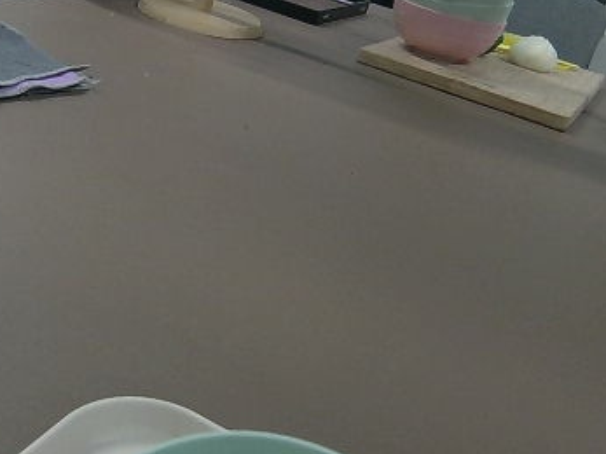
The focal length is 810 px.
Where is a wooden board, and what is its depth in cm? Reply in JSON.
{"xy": [549, 100], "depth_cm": 88.8}
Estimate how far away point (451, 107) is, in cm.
83.4
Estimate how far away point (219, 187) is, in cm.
52.3
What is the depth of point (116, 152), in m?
0.542
